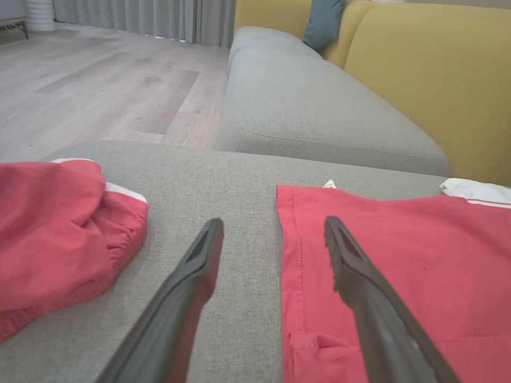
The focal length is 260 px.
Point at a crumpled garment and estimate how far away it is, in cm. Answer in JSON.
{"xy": [22, 240], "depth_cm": 13.9}
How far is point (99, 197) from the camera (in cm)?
18.7
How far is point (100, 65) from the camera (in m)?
1.819
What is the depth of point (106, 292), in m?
0.177
